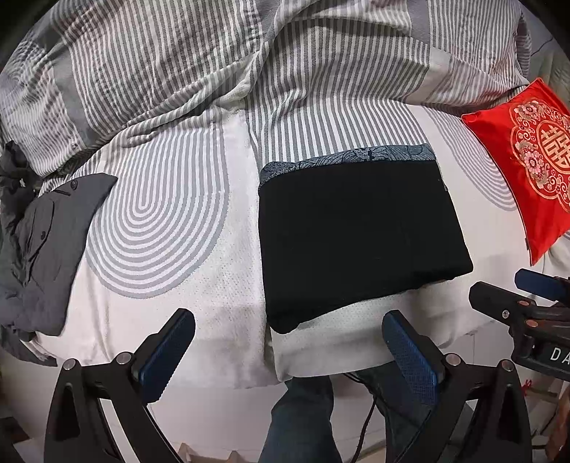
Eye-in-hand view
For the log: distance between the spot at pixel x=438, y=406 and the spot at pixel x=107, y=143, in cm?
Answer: Around 63.2 cm.
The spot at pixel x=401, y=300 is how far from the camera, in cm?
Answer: Around 22.0 cm.
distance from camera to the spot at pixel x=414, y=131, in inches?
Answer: Around 14.3 in.
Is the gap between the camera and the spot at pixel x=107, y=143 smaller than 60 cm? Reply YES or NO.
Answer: YES.
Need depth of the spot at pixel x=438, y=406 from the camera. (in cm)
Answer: Around 4.4 cm.
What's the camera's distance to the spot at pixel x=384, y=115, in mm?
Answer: Around 391 mm.
